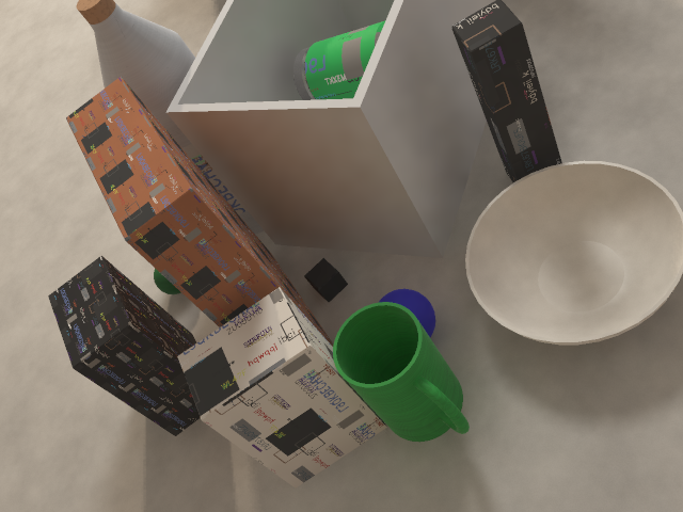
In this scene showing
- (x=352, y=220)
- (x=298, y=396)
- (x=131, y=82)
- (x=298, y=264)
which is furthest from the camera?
(x=298, y=264)

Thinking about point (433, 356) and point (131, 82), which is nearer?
point (433, 356)

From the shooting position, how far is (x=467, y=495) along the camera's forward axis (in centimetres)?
63.3

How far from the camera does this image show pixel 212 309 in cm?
62.0

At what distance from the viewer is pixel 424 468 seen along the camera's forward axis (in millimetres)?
659

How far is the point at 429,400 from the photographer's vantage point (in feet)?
2.051

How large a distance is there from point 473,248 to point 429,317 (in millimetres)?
74

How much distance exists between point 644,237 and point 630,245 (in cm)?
1.5

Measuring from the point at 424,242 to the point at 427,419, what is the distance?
185mm

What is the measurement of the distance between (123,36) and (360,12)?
334mm

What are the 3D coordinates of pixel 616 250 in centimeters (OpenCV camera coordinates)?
(24.2, -0.5, 69.5)

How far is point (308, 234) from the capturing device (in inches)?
32.26

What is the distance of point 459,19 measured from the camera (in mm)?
760

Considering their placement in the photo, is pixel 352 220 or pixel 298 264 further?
pixel 298 264

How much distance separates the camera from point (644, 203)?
680 mm

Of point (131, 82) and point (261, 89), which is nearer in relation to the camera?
point (131, 82)

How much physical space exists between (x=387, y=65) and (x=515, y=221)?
0.196 meters

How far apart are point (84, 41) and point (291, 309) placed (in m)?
0.895

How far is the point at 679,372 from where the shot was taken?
0.620 metres

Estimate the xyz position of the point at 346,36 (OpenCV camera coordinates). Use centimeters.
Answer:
(0.5, -21.7, 77.4)

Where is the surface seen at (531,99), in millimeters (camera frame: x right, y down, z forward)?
(164, -134, 676)

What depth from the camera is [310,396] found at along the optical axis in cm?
61.2

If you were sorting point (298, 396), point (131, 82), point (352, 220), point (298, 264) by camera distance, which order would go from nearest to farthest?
point (298, 396) < point (131, 82) < point (352, 220) < point (298, 264)
